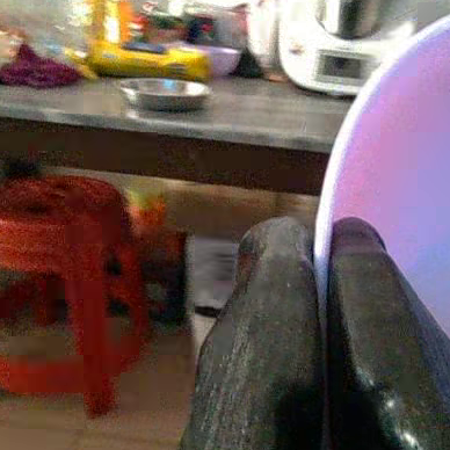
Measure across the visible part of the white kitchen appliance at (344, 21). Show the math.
True span ≈ 29.9 cm
Endpoints: (280, 21), (414, 21)
Span in the image = 414 - 280 = 134 px
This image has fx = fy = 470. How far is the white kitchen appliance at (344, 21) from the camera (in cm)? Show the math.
Depth = focal length * true span / span in the image = 470 * 29.9 / 134 = 104.9 cm
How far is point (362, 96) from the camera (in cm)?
8.9
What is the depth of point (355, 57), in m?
1.03
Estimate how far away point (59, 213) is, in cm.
92.7
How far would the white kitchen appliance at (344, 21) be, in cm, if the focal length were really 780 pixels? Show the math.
Depth = focal length * true span / span in the image = 780 * 29.9 / 134 = 174.0 cm
